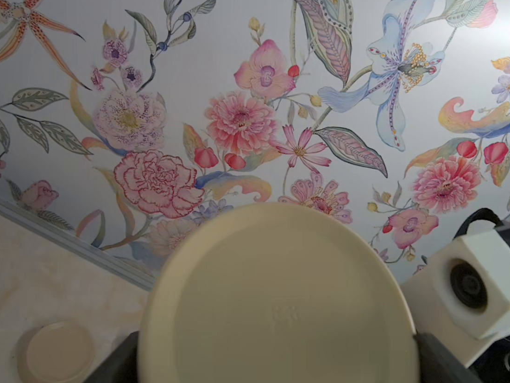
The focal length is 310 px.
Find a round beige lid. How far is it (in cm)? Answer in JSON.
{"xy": [278, 362], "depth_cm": 8.1}
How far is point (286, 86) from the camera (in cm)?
51.9
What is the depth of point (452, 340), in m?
0.148
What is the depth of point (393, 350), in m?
0.085
